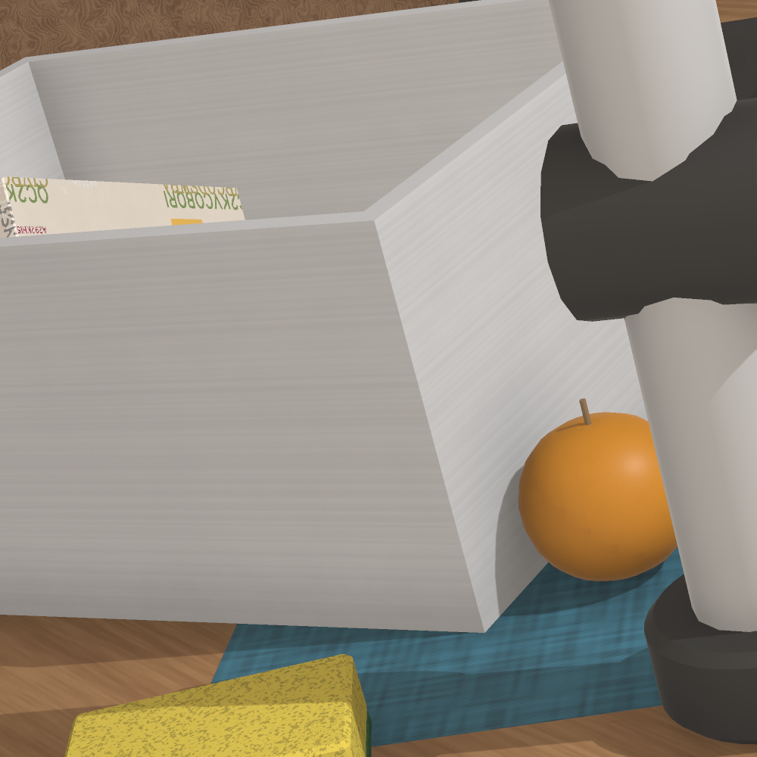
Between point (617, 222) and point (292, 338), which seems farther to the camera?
point (292, 338)

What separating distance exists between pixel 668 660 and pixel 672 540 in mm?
119

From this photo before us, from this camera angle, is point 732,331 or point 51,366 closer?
point 732,331

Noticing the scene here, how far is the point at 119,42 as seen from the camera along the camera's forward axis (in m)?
1.760

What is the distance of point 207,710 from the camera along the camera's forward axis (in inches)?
34.32

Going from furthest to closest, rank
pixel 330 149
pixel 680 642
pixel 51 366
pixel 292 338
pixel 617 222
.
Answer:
pixel 330 149
pixel 51 366
pixel 292 338
pixel 680 642
pixel 617 222

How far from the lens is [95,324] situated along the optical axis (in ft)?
3.187

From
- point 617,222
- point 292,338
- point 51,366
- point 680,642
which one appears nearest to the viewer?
point 617,222

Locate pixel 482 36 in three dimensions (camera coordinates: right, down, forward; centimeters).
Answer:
(5.0, -16.3, 116.9)

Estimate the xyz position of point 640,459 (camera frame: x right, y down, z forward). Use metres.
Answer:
(0.099, 0.031, 0.923)

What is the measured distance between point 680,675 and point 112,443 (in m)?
0.283

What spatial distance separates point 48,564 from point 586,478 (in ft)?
0.836

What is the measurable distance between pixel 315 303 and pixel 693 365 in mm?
182

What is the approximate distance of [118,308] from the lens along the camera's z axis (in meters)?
0.961

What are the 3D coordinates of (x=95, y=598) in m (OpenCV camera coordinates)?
(-0.120, 0.093, 1.039)

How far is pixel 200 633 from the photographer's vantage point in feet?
3.296

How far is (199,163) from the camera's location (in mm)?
1287

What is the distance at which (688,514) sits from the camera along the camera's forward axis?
807mm

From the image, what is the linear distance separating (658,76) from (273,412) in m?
0.258

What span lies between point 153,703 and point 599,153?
0.269 meters

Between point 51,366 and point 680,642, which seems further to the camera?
point 51,366

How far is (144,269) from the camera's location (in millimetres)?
946

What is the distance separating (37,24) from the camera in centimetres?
172.3
